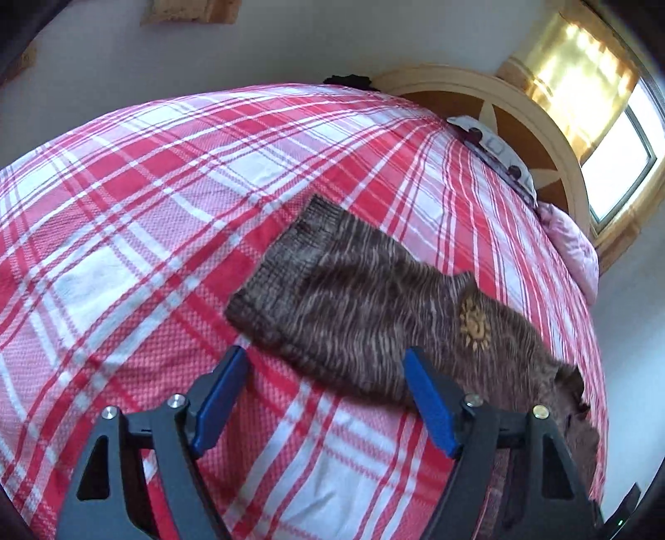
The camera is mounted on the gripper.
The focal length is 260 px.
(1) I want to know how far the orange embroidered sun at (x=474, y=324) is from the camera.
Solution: About 7.7 in from the camera.
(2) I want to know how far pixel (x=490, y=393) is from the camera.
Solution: About 6.3 in from the camera.
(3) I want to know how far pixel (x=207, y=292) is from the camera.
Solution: About 4.6 in from the camera.
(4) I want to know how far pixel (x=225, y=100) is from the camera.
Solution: About 9.9 in from the camera.
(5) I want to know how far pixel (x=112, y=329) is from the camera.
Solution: About 3.3 in from the camera.
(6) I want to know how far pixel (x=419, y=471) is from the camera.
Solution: About 4.3 in from the camera.
